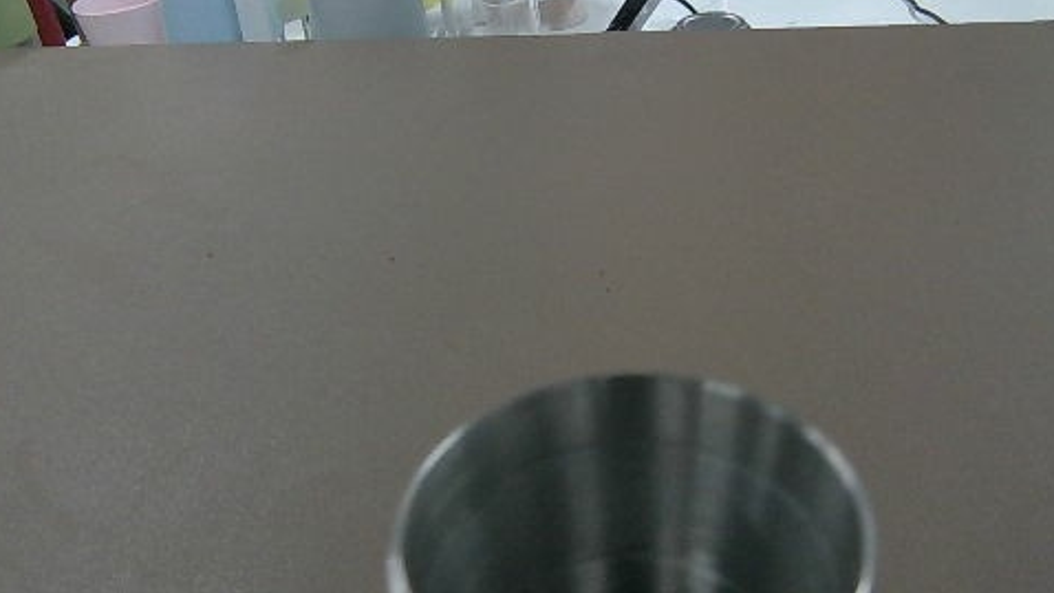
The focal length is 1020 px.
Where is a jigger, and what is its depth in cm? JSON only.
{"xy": [631, 554], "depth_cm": 18.0}
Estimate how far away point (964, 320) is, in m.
0.314
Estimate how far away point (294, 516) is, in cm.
26.8
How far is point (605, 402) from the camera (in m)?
0.175
